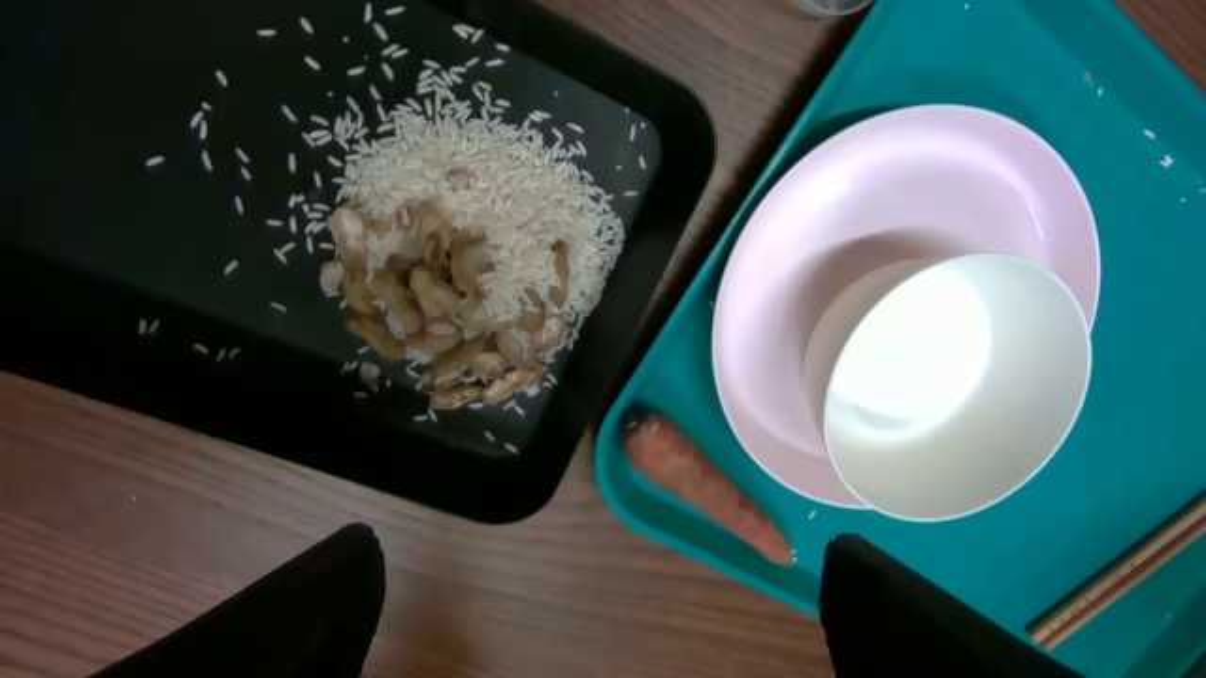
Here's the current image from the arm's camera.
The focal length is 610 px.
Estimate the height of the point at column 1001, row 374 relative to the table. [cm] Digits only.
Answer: 2.5
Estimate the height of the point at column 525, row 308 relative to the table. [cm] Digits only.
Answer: 1.7
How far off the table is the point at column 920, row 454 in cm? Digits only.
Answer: 2.1
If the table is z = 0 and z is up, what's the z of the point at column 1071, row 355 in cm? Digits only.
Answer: 5.2
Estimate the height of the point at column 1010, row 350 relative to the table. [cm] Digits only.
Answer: 2.7
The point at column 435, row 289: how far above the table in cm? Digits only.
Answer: 2.8
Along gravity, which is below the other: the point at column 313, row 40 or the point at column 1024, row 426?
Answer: point at column 313, row 40
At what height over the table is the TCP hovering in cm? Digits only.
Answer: 18.1
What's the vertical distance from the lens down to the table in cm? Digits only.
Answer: 26.2
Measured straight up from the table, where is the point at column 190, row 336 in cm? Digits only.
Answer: 0.0
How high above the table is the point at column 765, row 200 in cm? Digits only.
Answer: 1.8
